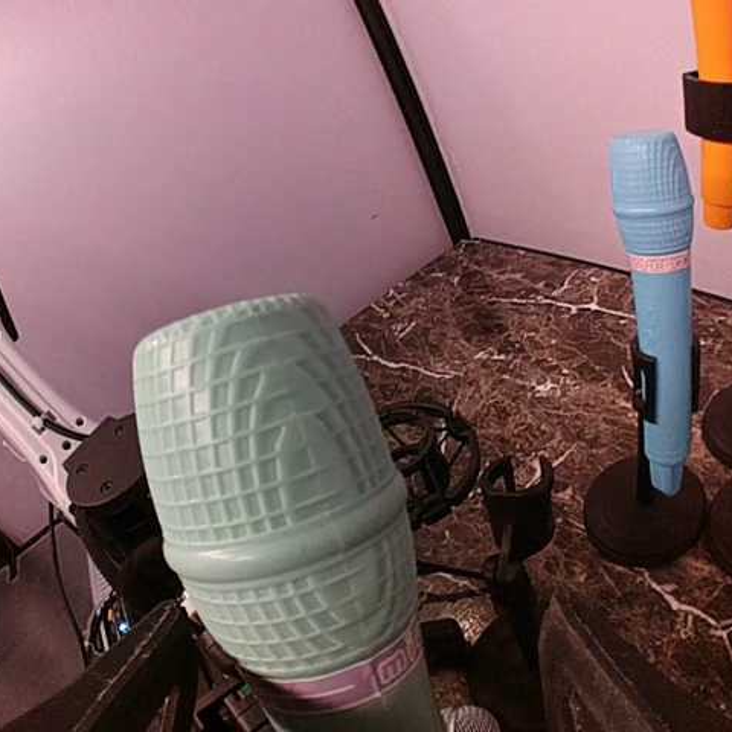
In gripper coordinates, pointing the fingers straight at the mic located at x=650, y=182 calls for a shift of 135 millimeters right and 74 millimeters up.
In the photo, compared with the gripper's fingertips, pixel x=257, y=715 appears lower.
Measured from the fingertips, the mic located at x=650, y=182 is 230 millimeters away.
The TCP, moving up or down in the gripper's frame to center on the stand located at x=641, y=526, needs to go 194 millimeters down.
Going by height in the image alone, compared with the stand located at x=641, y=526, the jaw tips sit lower.
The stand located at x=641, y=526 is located 371 millimeters from the end effector's fingertips.
